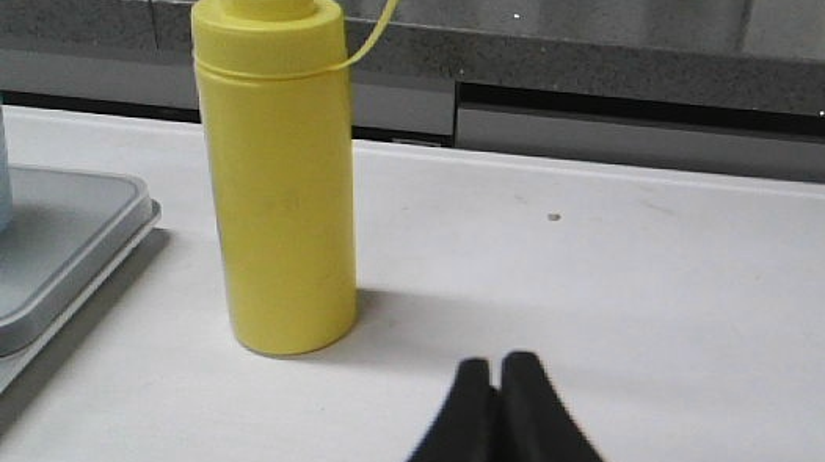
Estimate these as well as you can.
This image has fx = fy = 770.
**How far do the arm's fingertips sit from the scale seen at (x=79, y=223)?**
around 14.0 inches

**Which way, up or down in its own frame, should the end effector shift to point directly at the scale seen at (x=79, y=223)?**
down

